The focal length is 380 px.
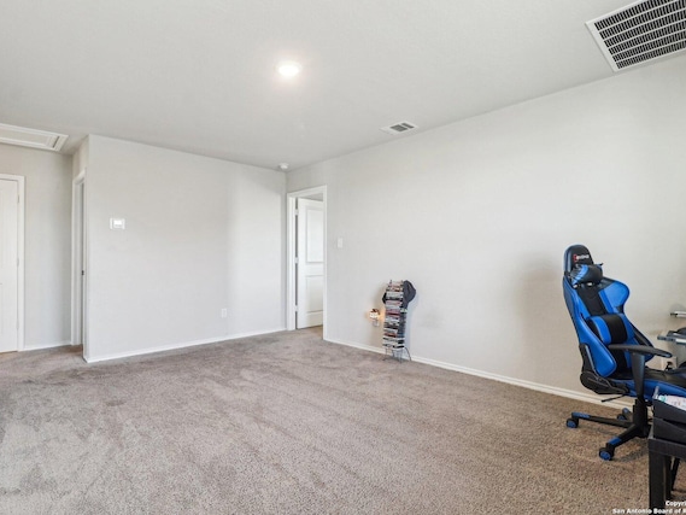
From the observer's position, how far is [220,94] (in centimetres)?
313

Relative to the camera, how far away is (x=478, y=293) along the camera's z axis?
370 centimetres

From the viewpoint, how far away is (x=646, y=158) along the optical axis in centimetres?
281

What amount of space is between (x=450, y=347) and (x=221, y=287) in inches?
121

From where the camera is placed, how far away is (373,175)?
15.3 ft

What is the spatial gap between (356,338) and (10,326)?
421 cm

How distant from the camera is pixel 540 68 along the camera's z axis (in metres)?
2.81

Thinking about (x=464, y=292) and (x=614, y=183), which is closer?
(x=614, y=183)

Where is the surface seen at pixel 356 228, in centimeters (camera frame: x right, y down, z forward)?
(16, -37, 488)

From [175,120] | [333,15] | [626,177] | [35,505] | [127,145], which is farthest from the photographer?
[127,145]

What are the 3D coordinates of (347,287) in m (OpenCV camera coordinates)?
(0.06, 0.39, 4.99)

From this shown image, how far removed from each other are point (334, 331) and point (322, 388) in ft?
6.08

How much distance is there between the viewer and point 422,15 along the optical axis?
2.17m

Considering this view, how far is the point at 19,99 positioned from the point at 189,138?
1.50 meters

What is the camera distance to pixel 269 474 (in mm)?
1990

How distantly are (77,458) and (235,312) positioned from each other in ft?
10.7

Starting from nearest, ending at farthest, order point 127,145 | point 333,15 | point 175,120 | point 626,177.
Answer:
1. point 333,15
2. point 626,177
3. point 175,120
4. point 127,145

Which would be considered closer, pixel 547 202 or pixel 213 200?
pixel 547 202

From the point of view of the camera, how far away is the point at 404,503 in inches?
69.9

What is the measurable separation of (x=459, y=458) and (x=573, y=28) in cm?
261

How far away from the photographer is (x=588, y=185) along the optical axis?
3058 millimetres

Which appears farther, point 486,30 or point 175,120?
point 175,120

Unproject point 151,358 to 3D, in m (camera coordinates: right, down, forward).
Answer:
(-2.16, 1.14, 4.23)
